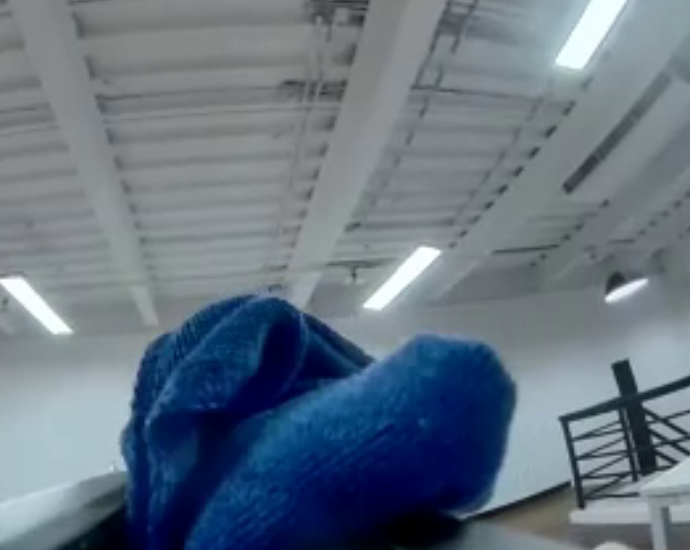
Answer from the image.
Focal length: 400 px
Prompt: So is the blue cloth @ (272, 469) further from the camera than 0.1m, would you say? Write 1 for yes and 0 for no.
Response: 0

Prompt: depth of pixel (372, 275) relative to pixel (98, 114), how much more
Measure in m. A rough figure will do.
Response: ~2.5m

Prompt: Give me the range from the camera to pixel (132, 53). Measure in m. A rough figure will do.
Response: ~1.6m

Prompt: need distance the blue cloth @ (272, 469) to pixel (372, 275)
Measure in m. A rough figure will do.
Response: ~4.1m

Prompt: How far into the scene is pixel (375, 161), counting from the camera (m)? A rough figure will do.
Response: ~2.4m

